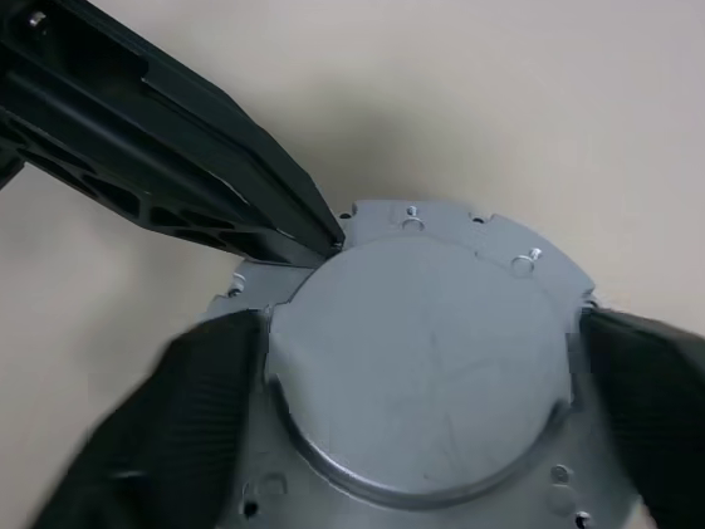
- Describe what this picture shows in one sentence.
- A round grey metal part with a raised disc in its middle sits between two blurry black gripper fingers, while another black, tapered tool touches its edge, against a plain pale surface.
- I need to know which of the surface at (522, 493) and the surface at (483, 256) is farther from the camera.
- The surface at (483, 256), it's more distant.
- Give the depth of the lid located at (425, 354) relative to the camera.
- It's about 8.7cm away.
- What's the depth of the surface at (623, 515) in this frame?
- 7.5cm, roughly.
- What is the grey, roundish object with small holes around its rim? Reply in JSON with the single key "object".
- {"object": "round metal plate or cover"}
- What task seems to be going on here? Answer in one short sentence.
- A gripper seems to be handling a round metal part while a black tool touches its edge.
